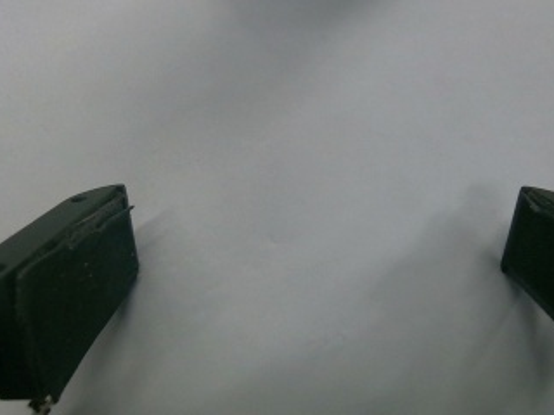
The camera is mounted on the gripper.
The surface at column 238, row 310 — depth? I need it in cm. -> Approx. 9.2 cm.
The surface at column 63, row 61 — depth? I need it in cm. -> Approx. 12.5 cm.
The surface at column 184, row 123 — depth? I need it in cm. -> Approx. 11.4 cm.
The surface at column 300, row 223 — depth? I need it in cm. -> Approx. 10.1 cm.
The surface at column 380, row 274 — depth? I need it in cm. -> Approx. 9.4 cm.
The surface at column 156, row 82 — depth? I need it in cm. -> Approx. 12.1 cm.
